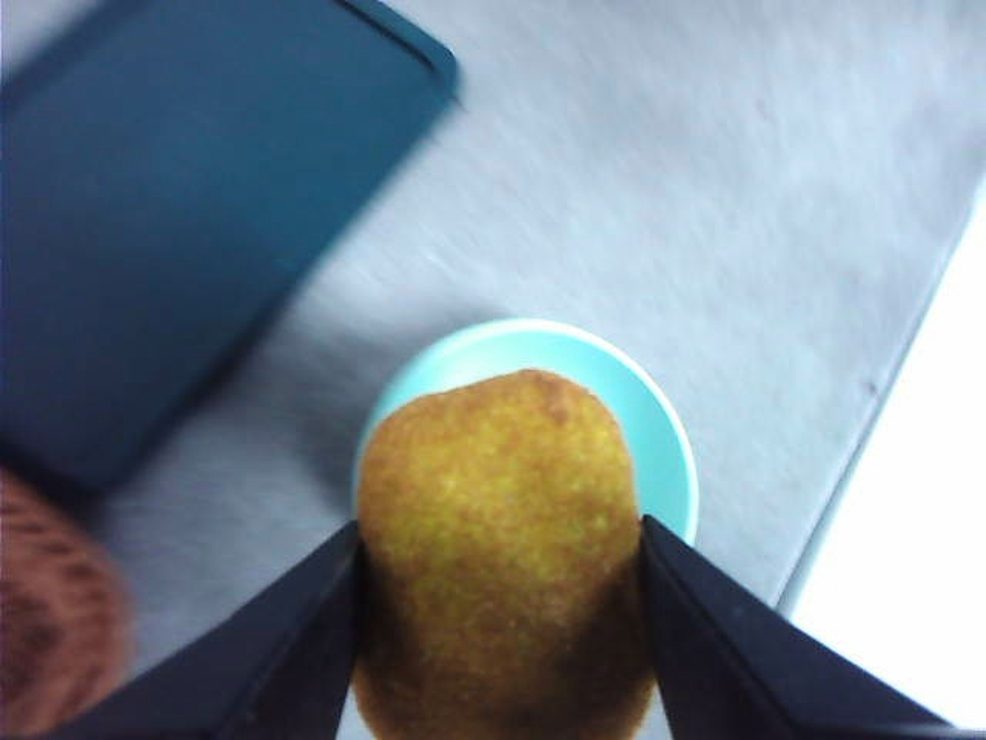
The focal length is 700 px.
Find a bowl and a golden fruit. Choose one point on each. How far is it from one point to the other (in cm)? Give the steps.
Bowl: pixel (478, 353), depth ≈ 26.8 cm
Golden fruit: pixel (501, 520), depth ≈ 10.7 cm
Difference across the image ≈ 3.1 cm
Depth difference = 26.8 - 10.7 = 16.1 cm
Straight-line distance = sqrt(difference across the image^2 + depth difference^2) = sqrt(3.1^2 + 16.1^2) = 16.4 cm
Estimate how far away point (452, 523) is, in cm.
10.6
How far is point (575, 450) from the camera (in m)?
0.114
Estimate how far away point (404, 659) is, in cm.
10.6
